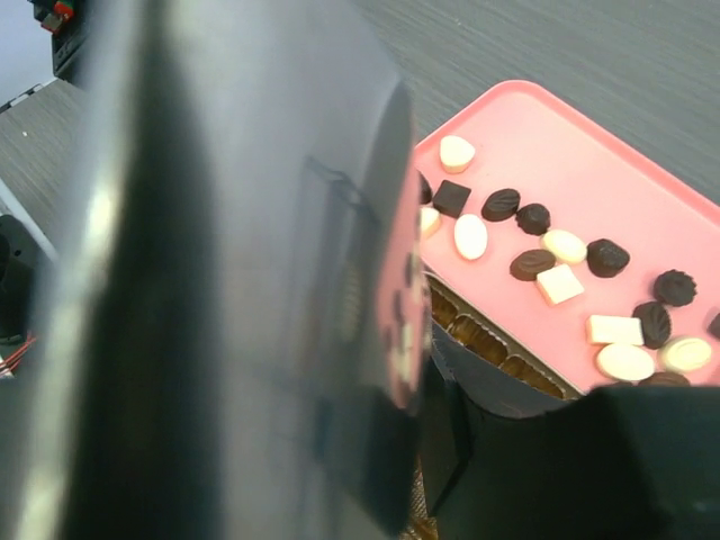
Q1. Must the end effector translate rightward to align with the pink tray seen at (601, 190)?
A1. yes

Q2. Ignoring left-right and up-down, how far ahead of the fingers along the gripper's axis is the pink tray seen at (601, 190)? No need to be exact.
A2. about 9 inches

